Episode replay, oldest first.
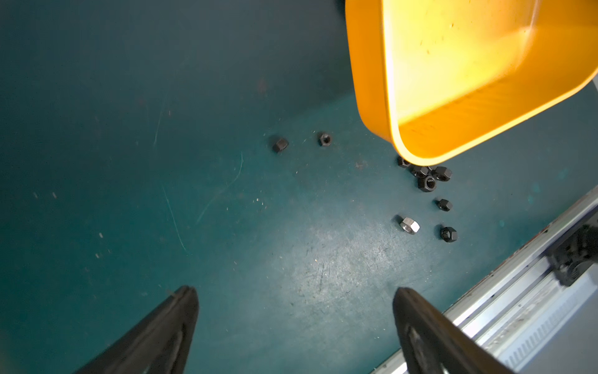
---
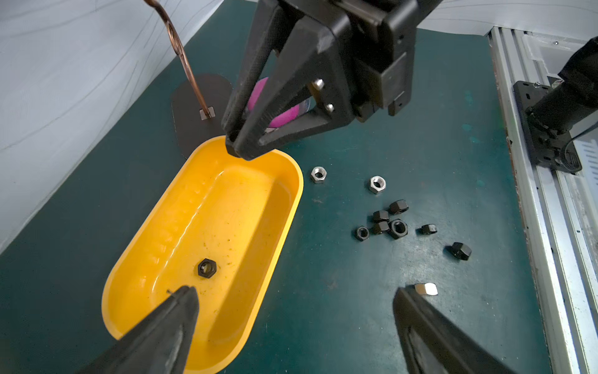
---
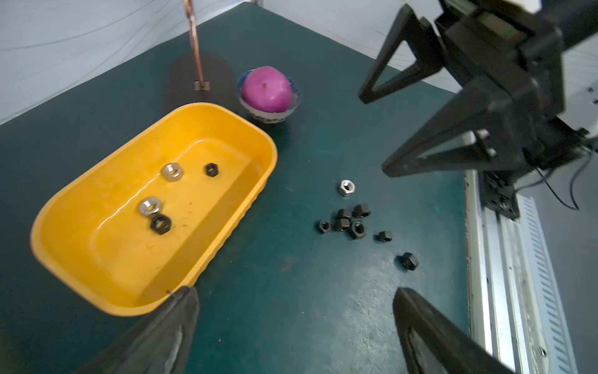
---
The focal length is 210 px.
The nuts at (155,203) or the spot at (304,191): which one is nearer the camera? the nuts at (155,203)
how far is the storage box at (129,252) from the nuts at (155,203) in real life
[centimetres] 6.1 centimetres
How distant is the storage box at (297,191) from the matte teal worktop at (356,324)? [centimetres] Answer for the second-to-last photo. 17.0 centimetres
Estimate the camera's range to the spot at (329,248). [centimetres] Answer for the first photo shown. 30.4 centimetres
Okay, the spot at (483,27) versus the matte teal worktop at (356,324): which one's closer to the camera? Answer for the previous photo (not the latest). the matte teal worktop at (356,324)
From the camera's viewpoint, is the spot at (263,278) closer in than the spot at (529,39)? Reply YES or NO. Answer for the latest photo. NO
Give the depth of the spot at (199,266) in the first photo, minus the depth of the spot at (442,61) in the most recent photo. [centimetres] 8.0 centimetres
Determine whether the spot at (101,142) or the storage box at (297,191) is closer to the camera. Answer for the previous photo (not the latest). the storage box at (297,191)
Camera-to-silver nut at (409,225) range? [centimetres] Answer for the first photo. 31.5 centimetres
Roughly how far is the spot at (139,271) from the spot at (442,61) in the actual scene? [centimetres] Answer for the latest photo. 37.2 centimetres
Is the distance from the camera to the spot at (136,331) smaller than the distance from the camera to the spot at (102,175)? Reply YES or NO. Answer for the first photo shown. YES
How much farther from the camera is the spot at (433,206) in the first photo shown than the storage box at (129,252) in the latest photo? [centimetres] 10.0 centimetres
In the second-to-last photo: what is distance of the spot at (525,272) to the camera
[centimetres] 28.6 centimetres
